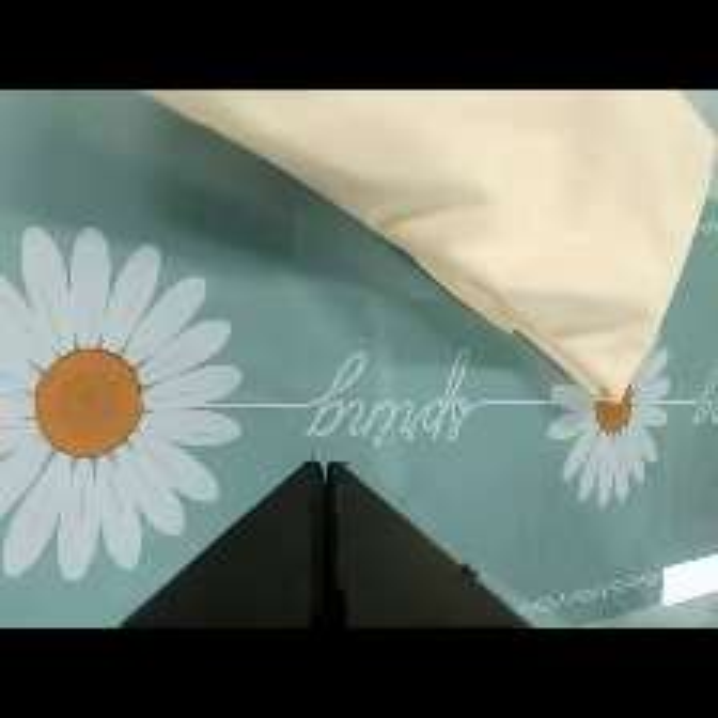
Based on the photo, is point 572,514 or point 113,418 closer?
point 113,418

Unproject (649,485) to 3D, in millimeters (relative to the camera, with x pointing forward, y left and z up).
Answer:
(482, -197, -72)

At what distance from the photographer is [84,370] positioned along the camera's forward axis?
26.4 cm

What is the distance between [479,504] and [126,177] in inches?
9.17

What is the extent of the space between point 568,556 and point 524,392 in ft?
0.343

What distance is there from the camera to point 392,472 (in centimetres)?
35.3

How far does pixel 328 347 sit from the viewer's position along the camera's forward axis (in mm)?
327

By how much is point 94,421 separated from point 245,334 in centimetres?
6.7

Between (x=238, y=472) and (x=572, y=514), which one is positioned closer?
(x=238, y=472)

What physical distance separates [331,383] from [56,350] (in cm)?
11.7

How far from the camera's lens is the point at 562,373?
1.391 feet

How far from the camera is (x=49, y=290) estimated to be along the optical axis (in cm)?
25.6

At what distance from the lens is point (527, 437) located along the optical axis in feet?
1.342

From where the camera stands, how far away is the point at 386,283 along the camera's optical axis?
34.4 cm

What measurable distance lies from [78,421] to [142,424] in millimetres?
24

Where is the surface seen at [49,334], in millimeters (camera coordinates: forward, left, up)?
(257, 95, 12)

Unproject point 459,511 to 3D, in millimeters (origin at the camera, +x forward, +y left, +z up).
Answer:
(382, -62, -69)

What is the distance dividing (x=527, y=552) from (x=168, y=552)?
8.29 inches

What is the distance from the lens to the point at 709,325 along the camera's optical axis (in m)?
0.516

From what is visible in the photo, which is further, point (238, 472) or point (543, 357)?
point (543, 357)

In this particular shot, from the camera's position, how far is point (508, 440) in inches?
15.75
